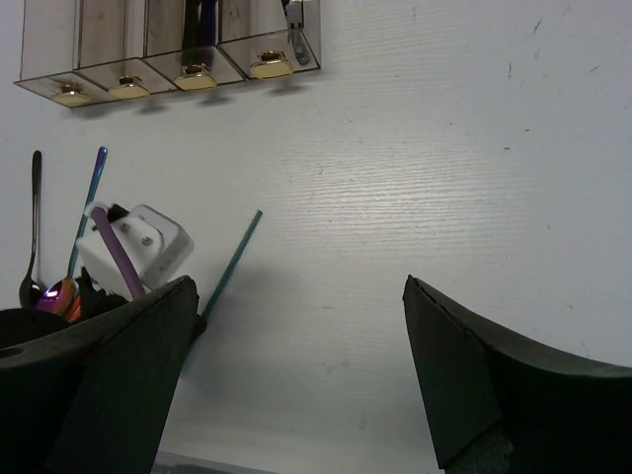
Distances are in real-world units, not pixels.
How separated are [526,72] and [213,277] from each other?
34.4cm

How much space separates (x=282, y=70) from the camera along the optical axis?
0.359 metres

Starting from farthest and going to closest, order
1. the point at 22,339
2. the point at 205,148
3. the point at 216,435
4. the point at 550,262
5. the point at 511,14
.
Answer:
the point at 205,148
the point at 216,435
the point at 511,14
the point at 550,262
the point at 22,339

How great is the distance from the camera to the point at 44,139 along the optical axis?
18.53 inches

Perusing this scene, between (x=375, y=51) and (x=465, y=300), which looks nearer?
(x=465, y=300)

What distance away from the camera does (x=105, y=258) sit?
0.227 m

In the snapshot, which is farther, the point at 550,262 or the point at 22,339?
the point at 550,262

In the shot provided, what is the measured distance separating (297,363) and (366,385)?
0.218ft

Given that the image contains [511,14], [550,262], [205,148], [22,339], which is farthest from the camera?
[205,148]

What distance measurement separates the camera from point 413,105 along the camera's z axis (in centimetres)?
35.2

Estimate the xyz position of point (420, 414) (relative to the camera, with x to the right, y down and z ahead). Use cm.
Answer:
(8.9, 14.6, 32.8)

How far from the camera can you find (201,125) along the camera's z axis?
412mm

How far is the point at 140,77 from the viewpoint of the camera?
15.38 inches

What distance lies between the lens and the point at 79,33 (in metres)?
0.470

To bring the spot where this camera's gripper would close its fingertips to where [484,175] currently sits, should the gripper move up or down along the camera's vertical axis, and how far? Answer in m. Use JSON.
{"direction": "up", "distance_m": 0.075}

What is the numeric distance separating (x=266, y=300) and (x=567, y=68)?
13.09 inches

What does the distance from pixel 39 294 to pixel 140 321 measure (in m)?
0.444

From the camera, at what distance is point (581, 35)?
12.56 inches

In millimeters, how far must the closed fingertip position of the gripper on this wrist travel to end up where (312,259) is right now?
217

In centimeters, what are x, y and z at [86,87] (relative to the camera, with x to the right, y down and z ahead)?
(-24.6, -16.7, 41.0)

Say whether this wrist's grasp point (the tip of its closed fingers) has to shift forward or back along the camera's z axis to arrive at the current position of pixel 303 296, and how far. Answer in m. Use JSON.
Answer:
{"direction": "forward", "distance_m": 0.216}

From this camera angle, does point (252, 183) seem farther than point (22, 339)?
Yes

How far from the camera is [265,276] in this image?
0.377 meters

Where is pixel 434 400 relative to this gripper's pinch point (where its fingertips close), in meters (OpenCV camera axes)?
(0.041, 0.030, -0.037)

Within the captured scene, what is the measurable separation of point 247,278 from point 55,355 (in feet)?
1.019

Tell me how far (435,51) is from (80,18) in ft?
1.413

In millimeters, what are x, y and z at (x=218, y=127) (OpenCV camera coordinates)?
(-103, -121, 406)
